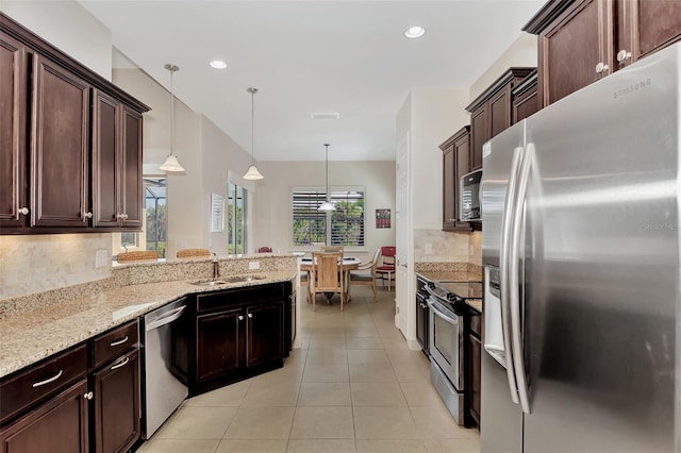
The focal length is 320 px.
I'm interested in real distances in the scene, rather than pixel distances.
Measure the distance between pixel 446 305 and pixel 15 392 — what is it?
2438mm

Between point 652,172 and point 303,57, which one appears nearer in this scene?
point 652,172

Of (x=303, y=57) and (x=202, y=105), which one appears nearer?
(x=303, y=57)

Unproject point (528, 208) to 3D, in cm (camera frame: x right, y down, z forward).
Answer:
(62, -6, 107)

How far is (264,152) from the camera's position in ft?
24.0

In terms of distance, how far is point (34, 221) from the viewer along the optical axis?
1.66 metres

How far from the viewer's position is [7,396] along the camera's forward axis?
1198 millimetres

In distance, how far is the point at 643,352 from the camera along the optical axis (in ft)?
2.48

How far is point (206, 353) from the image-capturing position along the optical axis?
2.72 metres

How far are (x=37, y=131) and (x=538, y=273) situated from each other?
2385 millimetres

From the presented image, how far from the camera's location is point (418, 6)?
238 cm

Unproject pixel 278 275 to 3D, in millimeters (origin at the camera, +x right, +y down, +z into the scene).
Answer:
(-648, 515, 3355)

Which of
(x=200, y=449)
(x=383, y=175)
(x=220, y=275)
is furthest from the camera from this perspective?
(x=383, y=175)

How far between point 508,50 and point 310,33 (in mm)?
1807

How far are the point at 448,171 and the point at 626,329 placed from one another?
2.88 metres

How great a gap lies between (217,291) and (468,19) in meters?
3.00

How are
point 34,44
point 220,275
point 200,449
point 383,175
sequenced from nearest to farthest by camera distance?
1. point 34,44
2. point 200,449
3. point 220,275
4. point 383,175

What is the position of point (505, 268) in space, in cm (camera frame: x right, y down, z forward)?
(58, 15, 113)

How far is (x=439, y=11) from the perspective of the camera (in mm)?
2426

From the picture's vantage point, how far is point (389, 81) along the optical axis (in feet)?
11.8

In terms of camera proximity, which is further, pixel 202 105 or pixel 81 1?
pixel 202 105

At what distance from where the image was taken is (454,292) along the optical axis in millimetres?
2385

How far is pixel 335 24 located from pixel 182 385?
312cm
